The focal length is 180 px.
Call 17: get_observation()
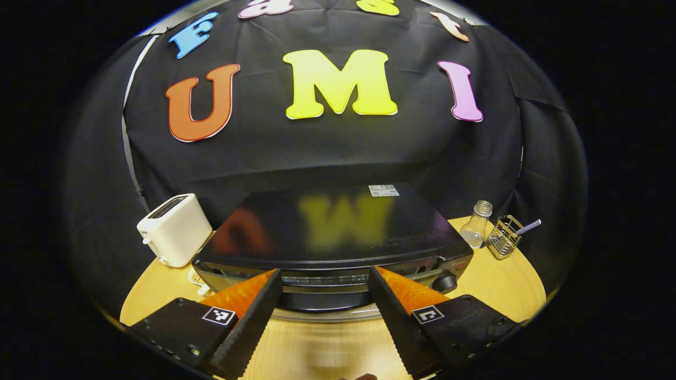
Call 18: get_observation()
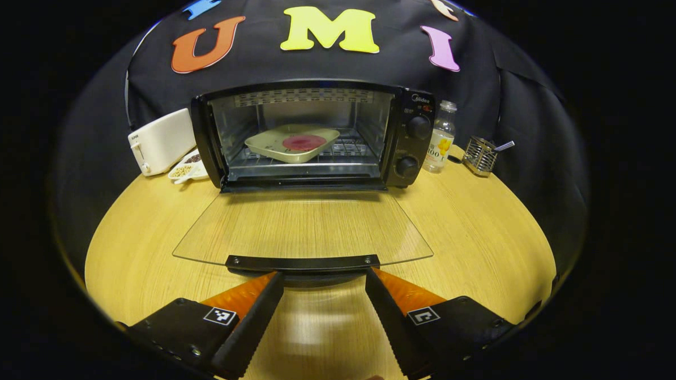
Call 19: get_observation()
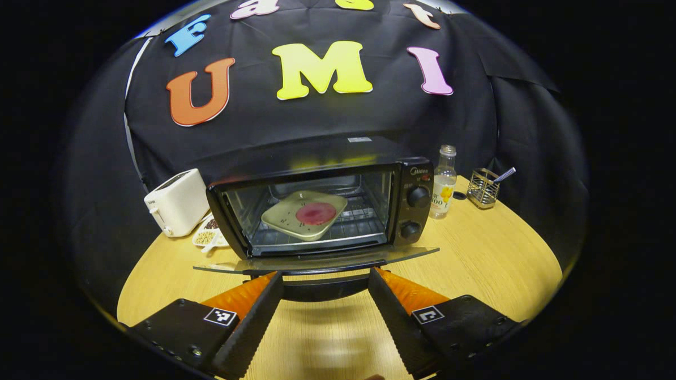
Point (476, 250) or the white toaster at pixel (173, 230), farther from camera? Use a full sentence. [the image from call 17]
Of the two, point (476, 250) and the white toaster at pixel (173, 230), the farther is the white toaster at pixel (173, 230).

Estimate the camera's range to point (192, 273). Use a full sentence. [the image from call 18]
The camera sees point (192, 273) at a depth of 14.6 cm.

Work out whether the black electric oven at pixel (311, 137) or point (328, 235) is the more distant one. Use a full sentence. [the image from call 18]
Of the black electric oven at pixel (311, 137) and point (328, 235), the more remote from the camera is the black electric oven at pixel (311, 137).

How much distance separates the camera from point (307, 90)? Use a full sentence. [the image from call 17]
Relative to the camera, point (307, 90) sits at a depth of 44.4 cm.

